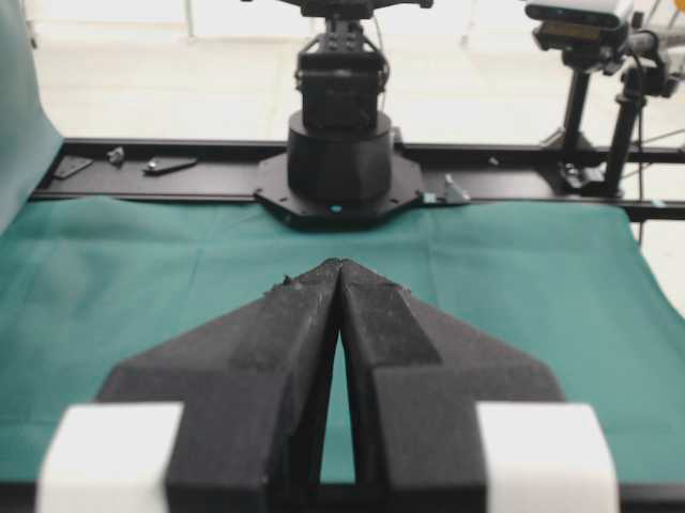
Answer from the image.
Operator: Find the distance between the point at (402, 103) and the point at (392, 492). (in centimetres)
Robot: I'd say 291.4 cm.
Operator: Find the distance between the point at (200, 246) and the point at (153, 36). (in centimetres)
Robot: I'd say 293.7 cm.
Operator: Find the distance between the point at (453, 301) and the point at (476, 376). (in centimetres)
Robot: I'd say 52.0 cm.
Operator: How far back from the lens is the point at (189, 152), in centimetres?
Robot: The point at (189, 152) sits about 79.7 cm away.
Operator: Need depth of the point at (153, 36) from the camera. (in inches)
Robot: It's about 129.1 in away.
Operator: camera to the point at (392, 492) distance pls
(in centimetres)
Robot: Depth: 5.2 cm.
